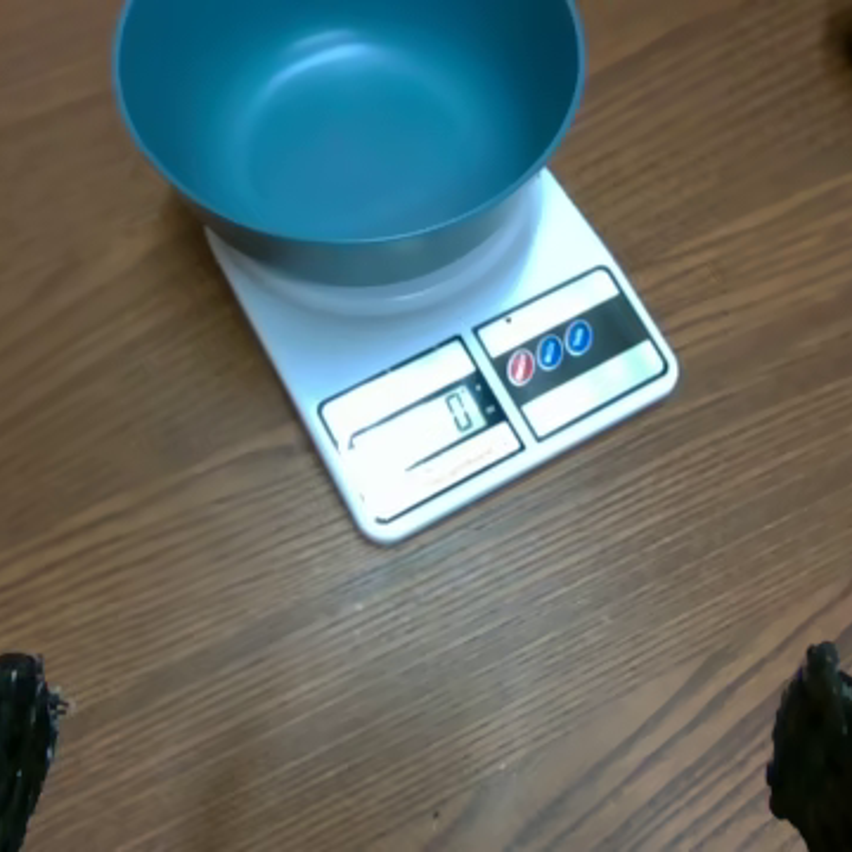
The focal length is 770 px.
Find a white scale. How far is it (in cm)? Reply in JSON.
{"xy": [457, 370], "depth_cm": 32.1}
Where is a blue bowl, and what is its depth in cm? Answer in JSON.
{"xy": [346, 121], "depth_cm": 33.9}
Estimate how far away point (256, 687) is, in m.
0.296
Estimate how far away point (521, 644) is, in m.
0.304
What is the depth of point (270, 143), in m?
0.334
